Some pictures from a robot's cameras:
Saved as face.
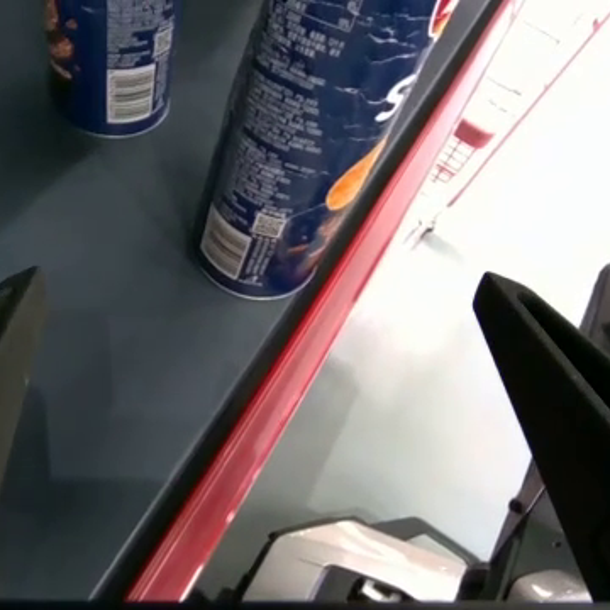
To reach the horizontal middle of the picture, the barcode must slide right.
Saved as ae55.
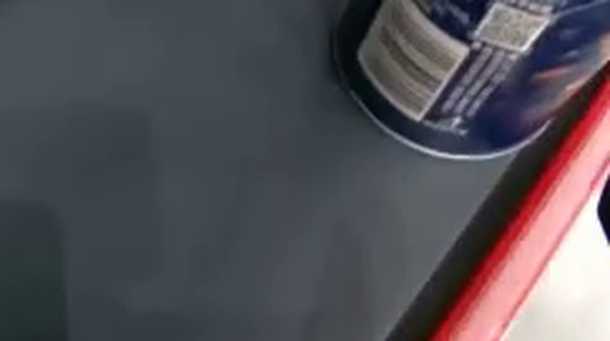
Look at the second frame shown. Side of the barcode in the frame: right.
